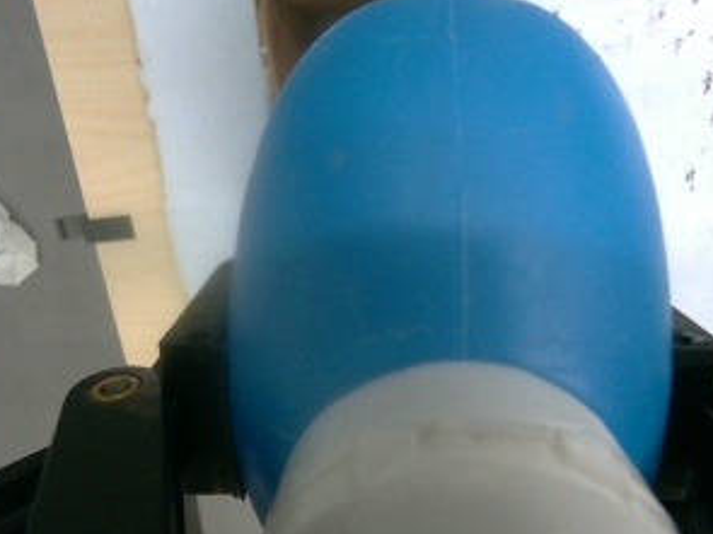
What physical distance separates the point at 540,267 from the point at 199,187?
40.0 centimetres

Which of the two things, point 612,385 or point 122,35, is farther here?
point 122,35

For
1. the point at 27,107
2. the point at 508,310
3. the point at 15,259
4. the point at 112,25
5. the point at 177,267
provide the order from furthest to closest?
1. the point at 15,259
2. the point at 27,107
3. the point at 177,267
4. the point at 112,25
5. the point at 508,310

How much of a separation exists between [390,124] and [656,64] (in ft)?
1.289

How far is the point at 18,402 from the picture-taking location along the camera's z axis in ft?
4.298

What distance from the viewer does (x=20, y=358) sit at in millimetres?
1270

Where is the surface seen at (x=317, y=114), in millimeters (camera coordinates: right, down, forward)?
(-6, -22, 77)

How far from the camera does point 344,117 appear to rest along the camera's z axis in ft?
0.245

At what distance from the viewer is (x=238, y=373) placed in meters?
0.077

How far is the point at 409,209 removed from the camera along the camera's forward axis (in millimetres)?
69

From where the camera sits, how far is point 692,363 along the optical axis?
7.8 centimetres

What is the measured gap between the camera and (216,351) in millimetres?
79

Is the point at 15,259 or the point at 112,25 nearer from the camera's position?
the point at 112,25

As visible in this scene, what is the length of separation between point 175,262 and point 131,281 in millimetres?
48

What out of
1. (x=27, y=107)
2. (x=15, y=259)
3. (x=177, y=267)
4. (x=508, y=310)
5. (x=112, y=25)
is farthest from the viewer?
(x=15, y=259)

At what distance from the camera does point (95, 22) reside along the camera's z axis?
0.405m

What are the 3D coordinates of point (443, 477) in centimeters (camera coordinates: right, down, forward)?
(0.8, 2.0, 4.9)

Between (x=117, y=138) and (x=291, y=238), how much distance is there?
420 mm

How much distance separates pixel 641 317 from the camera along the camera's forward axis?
73mm

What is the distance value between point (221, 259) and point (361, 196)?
0.397m

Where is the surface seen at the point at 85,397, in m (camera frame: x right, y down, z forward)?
(-0.036, 0.018, 0.071)

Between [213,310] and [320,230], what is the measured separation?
2.8cm
